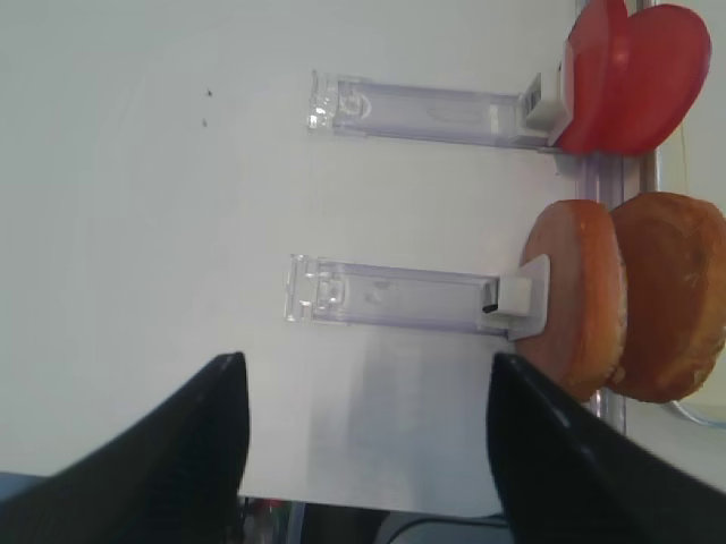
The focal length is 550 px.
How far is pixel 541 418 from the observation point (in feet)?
0.292

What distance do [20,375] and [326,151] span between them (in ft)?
0.683

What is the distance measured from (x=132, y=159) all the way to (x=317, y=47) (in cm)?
13.2

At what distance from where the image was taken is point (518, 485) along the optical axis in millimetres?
100

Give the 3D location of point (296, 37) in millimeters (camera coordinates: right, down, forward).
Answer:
(-43, -132, 353)

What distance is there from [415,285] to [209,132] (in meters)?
0.154

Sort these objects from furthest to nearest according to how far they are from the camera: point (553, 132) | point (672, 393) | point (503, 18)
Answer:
point (503, 18) > point (553, 132) > point (672, 393)

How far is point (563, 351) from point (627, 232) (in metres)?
0.074

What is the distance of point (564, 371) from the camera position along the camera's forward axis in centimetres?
23.1

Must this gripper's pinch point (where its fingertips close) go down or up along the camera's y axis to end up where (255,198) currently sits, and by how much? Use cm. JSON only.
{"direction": "up", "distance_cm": 5.6}

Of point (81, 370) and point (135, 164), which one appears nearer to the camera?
point (81, 370)

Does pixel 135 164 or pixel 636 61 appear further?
pixel 135 164

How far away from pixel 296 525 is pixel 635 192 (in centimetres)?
26.7

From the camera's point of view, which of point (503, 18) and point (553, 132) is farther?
point (503, 18)

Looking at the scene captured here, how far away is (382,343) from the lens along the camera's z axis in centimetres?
30.9

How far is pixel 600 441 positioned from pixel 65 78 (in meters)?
0.364

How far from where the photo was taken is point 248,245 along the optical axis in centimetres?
32.0

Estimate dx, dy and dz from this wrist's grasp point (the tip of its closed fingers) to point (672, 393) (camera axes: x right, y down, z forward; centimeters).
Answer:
(12.9, 3.4, 11.7)

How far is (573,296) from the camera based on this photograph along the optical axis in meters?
0.231

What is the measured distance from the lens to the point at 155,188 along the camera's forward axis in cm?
32.7

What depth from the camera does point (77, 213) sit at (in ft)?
1.058

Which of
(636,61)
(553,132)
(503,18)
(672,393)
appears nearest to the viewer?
(672,393)

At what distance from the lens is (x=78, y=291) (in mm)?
312

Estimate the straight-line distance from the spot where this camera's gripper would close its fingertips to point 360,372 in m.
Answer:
0.189

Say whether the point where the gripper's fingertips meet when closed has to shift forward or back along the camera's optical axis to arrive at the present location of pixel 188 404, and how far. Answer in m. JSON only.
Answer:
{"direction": "back", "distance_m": 0.028}

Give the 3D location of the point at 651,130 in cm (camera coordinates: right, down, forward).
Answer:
(14.1, -5.7, 27.6)

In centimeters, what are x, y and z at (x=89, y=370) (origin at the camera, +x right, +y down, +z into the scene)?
(-14.9, 6.7, 30.2)
